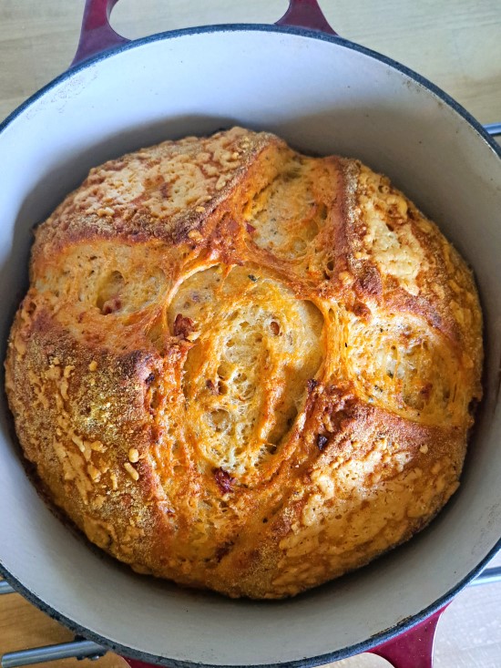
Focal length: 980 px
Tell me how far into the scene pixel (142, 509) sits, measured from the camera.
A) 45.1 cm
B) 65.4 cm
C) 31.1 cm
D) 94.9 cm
A
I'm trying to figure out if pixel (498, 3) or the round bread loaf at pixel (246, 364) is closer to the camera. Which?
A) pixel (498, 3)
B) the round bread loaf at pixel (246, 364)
B
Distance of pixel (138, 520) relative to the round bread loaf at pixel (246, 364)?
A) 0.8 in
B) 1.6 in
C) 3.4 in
C
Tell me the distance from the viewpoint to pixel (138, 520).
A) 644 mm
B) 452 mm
B
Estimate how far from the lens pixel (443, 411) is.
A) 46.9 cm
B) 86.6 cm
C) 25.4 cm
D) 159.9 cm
A
